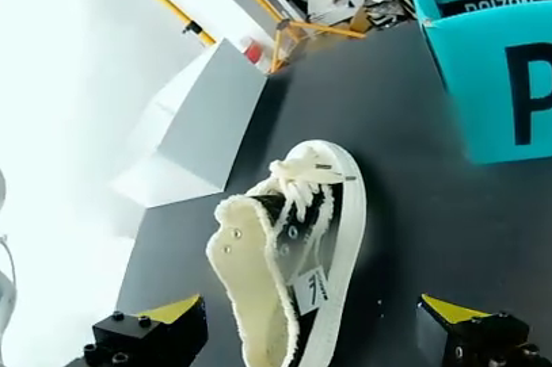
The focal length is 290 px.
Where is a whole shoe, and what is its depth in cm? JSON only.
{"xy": [292, 252], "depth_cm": 21.6}
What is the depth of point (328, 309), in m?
0.235
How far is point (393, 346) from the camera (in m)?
0.213
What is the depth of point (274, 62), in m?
1.915
